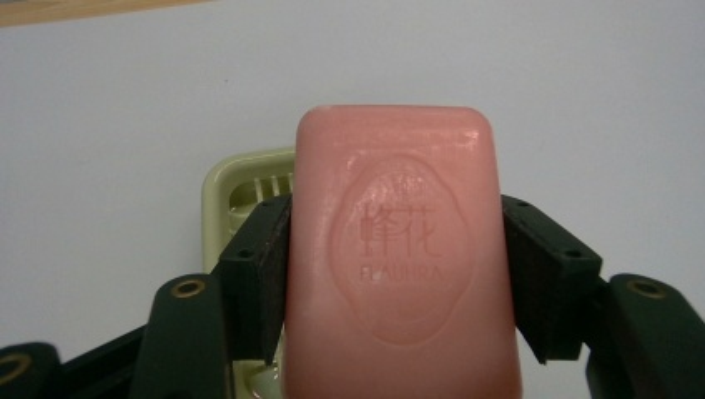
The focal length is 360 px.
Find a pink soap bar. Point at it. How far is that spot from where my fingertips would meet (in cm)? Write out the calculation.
Where the fingertips would meet: at (383, 223), depth ≈ 11.4 cm
Pink soap bar: at (399, 321), depth ≈ 7.5 cm
Ahead = object depth − fingertip depth = 7.5 − 11.4 = -3.9 cm
Right of the fingertips ≈ 0.0 cm
Down from the fingertips ≈ 1.8 cm
Total distance = √(ahead² + right² + down²) = √((-3.9)² + 0.0² + 1.8²) = 4.3 cm
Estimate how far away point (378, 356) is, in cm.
7.3
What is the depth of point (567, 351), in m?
0.073
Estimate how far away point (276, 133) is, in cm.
22.4
